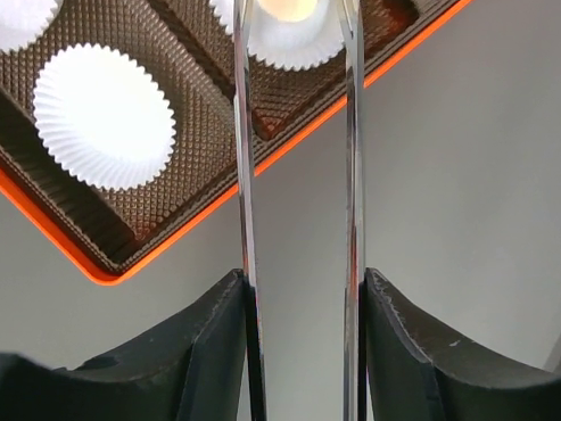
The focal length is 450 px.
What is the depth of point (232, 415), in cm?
12.1
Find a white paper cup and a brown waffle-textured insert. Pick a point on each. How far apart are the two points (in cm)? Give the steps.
White paper cup: pixel (105, 118), depth ≈ 23.1 cm
Brown waffle-textured insert: pixel (134, 0), depth ≈ 20.0 cm
Gap across the image ≈ 5.4 cm
Depth gap = 23.1 − 20.0 = 3.1 cm
Straight-line distance = √(gap across the image² + depth gap²) = √(5.4² + 3.1²) = 6.2 cm
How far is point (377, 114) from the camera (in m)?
0.260
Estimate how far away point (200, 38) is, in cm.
23.4
